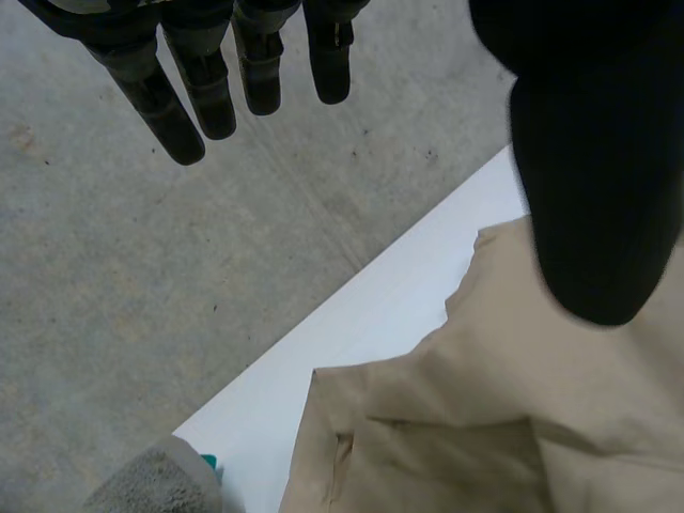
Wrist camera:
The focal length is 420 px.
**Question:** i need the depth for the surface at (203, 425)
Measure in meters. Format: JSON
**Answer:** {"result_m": 0.549}

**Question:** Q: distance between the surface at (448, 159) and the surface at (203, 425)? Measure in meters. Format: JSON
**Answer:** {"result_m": 0.557}

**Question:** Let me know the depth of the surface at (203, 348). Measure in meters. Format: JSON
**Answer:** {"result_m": 0.598}

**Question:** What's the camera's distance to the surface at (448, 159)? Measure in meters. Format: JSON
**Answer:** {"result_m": 0.714}

